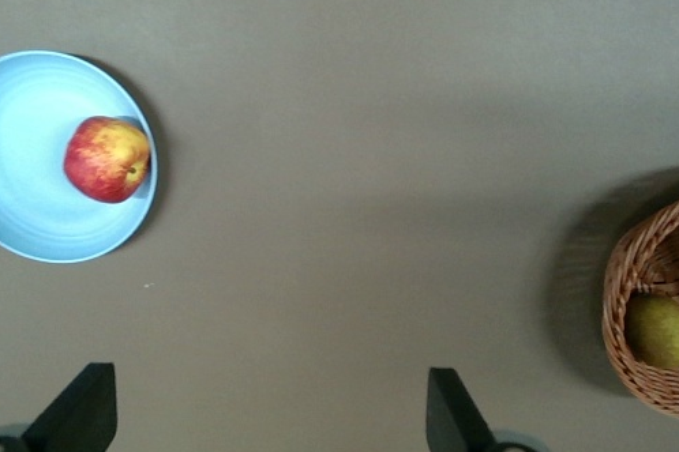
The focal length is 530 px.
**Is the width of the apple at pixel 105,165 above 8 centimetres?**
No.

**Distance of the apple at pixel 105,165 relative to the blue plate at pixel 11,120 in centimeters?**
13.0 centimetres.

